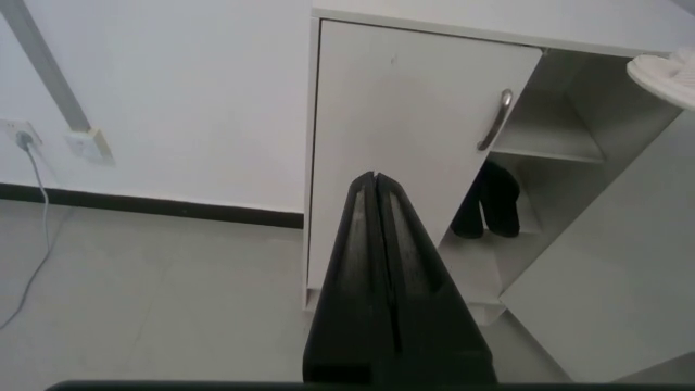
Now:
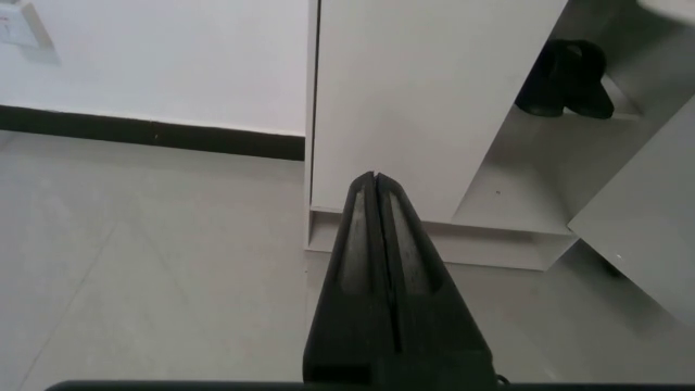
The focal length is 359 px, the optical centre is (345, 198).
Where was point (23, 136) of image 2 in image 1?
[80, 210]
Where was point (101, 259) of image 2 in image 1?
[151, 318]
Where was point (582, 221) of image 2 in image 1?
[511, 293]
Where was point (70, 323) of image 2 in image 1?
[134, 370]
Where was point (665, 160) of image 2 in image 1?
[549, 270]
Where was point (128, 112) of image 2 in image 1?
[164, 195]
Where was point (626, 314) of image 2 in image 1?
[545, 357]
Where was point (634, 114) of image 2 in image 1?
[537, 229]
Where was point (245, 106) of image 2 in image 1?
[257, 193]
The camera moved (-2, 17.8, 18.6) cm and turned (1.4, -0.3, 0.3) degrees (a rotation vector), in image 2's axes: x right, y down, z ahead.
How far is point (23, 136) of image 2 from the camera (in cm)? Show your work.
Match in image 1: (80, 210)
Lens distortion: small
Without the rotation = (80, 210) rotated by (-1.4, 0.3, -0.3) degrees = (83, 220)
Disparity in y = 220 − 136 = 84 px
Pixels from centre = 220 − 198 = 22 px
Depth = (focal length × move down − pixels from centre × move ahead) / disparity = (359 × 17.8 − 22 × 18.6) / 84 = (6390.2 − 409.2) / 84 = 5981 / 84 = 71.2 cm
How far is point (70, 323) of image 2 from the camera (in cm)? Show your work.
Match in image 1: (134, 370)
Lens distortion: small
Without the rotation = (134, 370) rotated by (-1.4, 0.3, -0.3) degrees = (135, 381)
Disparity in x = 135 − 70 = 65 px
Pixels from centre = 135 − 345 = -210 px
Depth = (focal length × move right − pixels from centre × move ahead) / disparity = (359 × (-2) − (-210) × 18.6) / 65 = (-718 − (-3906)) / 65 = 3188 / 65 = 49.0 cm
